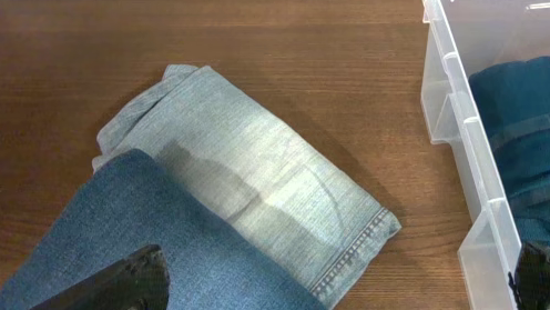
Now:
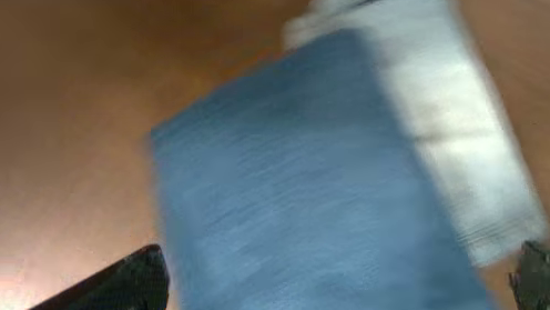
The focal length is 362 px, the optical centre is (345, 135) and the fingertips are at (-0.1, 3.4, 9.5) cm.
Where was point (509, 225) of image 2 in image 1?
[354, 238]
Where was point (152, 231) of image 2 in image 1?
out of view
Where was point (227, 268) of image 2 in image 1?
out of view
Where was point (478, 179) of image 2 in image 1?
[307, 217]
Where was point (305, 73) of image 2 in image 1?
[88, 219]
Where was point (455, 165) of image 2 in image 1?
[280, 216]
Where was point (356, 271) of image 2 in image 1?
out of view
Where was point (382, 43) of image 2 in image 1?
[171, 142]
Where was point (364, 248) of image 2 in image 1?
out of view
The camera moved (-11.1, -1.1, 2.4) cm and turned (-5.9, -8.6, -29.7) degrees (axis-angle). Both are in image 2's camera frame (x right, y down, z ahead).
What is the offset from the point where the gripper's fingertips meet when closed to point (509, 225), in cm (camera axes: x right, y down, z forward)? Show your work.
Same point in image 1: (354, 238)
Lens distortion: small
Without the rotation = (354, 238) rotated by (5.9, 8.6, 29.7) degrees = (363, 205)
Shift in x = 363 − 509 = -146 px
Pixels from centre = 363 − 345 = 18 px
Depth = (focal length × move right − pixels from centre × move ahead) / shift = (362 × (-11.1) − 18 × 2.4) / (-146) = (-4018.2 − 43.2) / (-146) = -4061.4 / (-146) = 27.8 cm
Right of the camera = (x − centre x) × depth / focal length = (509 − 345) × 27.8 / 362 = 12.6 cm
Down from the camera = (y − centre y) × depth / focal length = (225 − 135) × 27.8 / 362 = 6.9 cm
From the fingertips = (right, down, depth) − fingertips = (12.6, 6.9, 27.8) − (-0.1, 3.4, 9.5) = (12.7, 3.5, 18.3) cm
If I closed now, would that point be between the fingertips? no
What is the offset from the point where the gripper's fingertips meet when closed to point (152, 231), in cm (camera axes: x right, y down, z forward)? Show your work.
Same point in image 1: out of view, so can't triangulate
Depth ≈ 28.1 cm
Right of the camera ≈ -15.2 cm
Down from the camera ≈ 7.5 cm
From the fingertips = (right, down, depth) − fingertips = (-15.2, 7.5, 28.1) − (-0.1, 3.4, 9.5) = (-15.1, 4.1, 18.6) cm
If I closed now, would that point be between the fingertips? no
